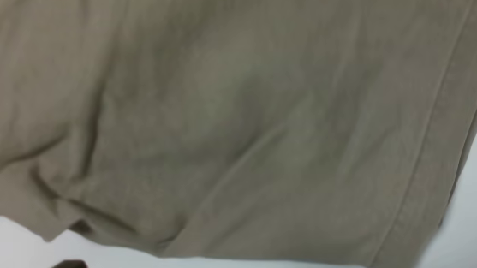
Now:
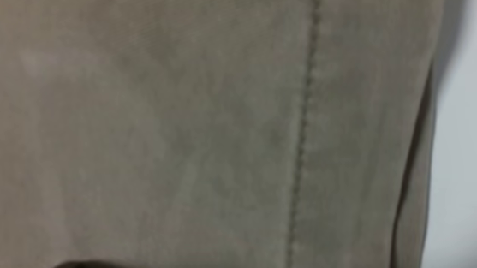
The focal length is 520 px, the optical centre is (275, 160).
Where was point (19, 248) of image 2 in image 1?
[330, 49]
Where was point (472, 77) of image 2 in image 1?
out of view
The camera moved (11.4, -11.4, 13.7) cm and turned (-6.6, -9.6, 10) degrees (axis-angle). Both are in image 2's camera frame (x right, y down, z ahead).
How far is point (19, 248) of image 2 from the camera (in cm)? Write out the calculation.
In image 1: (330, 49)
Lens distortion: small
With the camera's turn undone = (330, 49) rotated by (6.6, 9.6, -10) degrees = (396, -36)
Parallax in x = 396 - 19 = 377 px
Pixels from centre = 396 - 275 = 121 px
Depth = (focal length * move right - pixels from centre * move ahead) / parallax = (520 * 11.4 - 121 * 13.7) / 377 = (5928 - 1657.7) / 377 = 4270.3 / 377 = 11.3 cm
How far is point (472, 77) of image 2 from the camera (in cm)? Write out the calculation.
In image 1: out of view, so can't triangulate
Depth: about 9.7 cm
